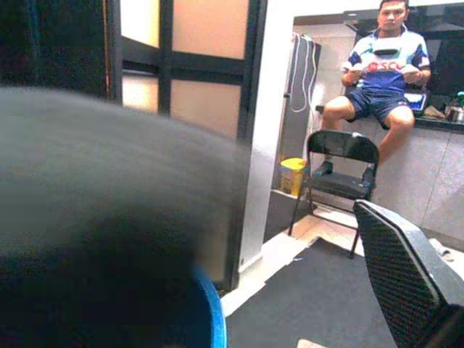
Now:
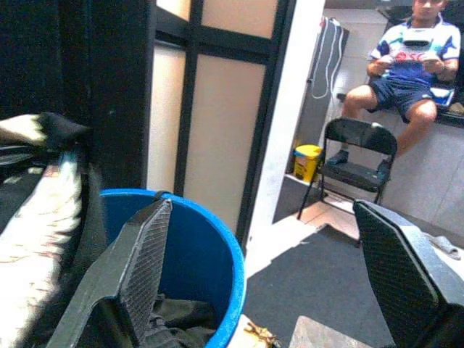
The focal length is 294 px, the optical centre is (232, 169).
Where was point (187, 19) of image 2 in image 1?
[157, 46]
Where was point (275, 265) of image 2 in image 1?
[269, 286]
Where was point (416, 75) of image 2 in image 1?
[390, 84]
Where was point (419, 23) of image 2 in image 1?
[385, 34]
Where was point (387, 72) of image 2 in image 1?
[361, 82]
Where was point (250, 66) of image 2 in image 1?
[225, 87]
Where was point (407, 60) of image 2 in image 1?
[379, 69]
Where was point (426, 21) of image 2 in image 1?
[392, 31]
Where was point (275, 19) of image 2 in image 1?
[246, 39]
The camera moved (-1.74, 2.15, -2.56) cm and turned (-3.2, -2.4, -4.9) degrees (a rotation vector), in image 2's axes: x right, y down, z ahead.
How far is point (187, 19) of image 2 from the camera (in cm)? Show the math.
Match in image 1: (157, 46)
Lens distortion: small
With the camera's turn undone = (157, 46) rotated by (3.2, 2.4, 4.9) degrees = (180, 22)
Disparity in x = 180 − 187 = -7 px, too small to triangulate
Depth ≈ 86.9 cm
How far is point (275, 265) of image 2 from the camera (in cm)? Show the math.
Match in image 1: (269, 286)
Lens distortion: small
With the camera's turn undone = (269, 286) rotated by (3.2, 2.4, 4.9) degrees = (271, 271)
Disparity in y = 271 − 265 = 6 px, too small to triangulate
Depth ≈ 133.1 cm
